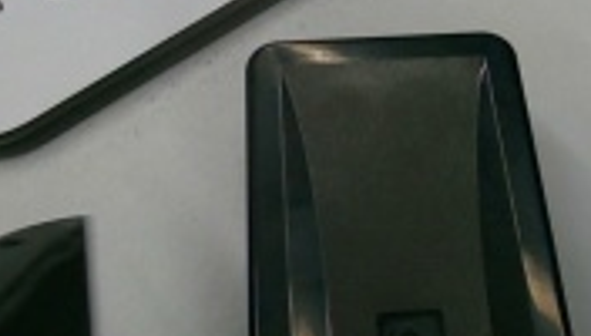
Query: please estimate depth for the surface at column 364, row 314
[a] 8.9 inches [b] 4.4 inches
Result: [b] 4.4 inches
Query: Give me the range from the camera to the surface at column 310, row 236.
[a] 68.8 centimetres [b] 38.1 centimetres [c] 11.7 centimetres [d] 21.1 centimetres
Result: [c] 11.7 centimetres
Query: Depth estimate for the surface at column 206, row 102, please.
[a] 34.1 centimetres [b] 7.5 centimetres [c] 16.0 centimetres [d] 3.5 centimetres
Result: [c] 16.0 centimetres
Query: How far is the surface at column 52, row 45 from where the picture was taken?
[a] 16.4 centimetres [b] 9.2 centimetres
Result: [a] 16.4 centimetres
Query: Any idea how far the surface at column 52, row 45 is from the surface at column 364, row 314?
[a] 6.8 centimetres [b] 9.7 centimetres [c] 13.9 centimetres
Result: [b] 9.7 centimetres
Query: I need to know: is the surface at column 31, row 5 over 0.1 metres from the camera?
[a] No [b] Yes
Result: [b] Yes
